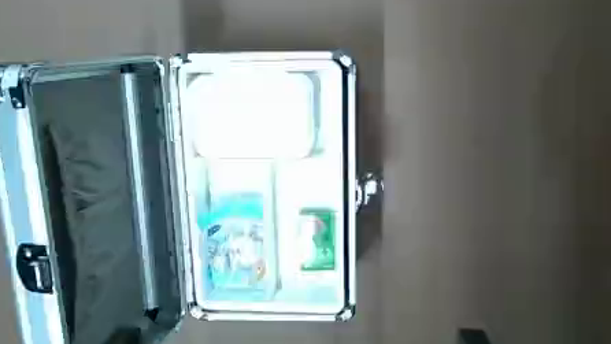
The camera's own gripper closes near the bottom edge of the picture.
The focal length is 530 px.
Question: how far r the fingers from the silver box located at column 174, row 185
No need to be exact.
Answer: Looks like 37 centimetres.

